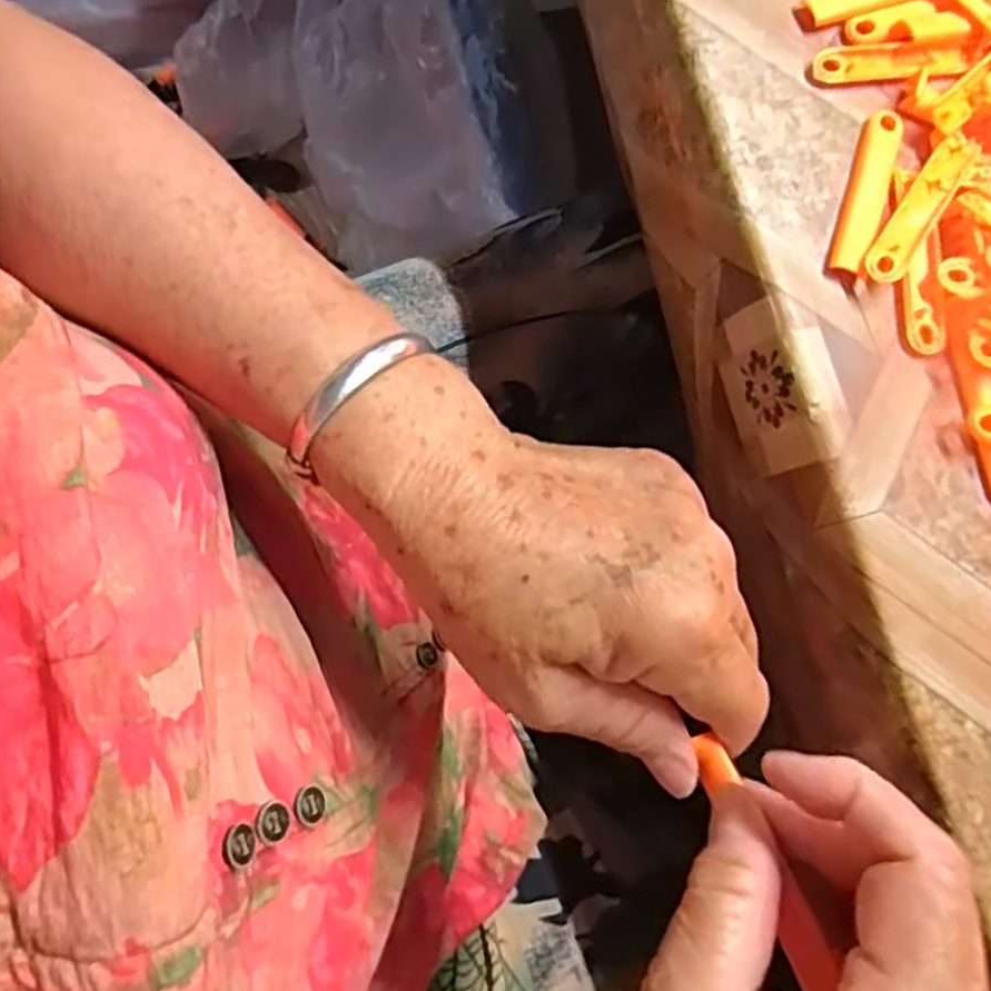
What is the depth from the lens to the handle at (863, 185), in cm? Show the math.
Edge pixels: (891, 110), (844, 280)
Physical size parallel to the image plane ~ 6.8 cm
Size in pixels = sqrt((891 - 844)**2 + (280 - 110)**2) = 176 px
Focal length ~ 800 px
Distance = focal length * physical size / size in pixels = 800 * 6.8 / 176 = 30.9 cm
